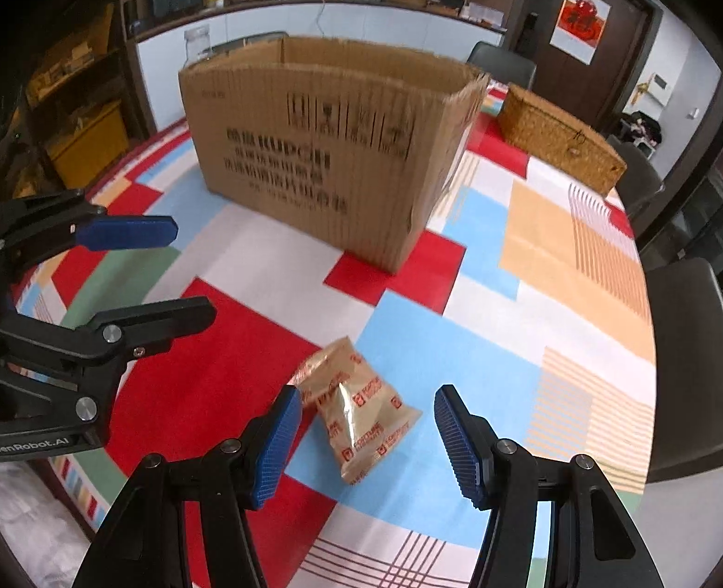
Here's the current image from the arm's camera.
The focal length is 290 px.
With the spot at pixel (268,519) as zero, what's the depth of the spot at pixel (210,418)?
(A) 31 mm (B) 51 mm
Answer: (A) 31 mm
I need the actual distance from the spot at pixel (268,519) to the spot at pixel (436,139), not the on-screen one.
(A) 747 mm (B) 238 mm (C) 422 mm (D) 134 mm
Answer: (B) 238 mm
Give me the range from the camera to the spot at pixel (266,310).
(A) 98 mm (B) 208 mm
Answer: (B) 208 mm
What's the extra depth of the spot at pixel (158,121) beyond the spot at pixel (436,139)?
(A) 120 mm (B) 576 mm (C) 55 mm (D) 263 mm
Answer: (B) 576 mm
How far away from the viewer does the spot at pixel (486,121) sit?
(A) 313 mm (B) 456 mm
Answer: (B) 456 mm
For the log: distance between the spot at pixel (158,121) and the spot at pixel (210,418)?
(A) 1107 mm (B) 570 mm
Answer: (A) 1107 mm
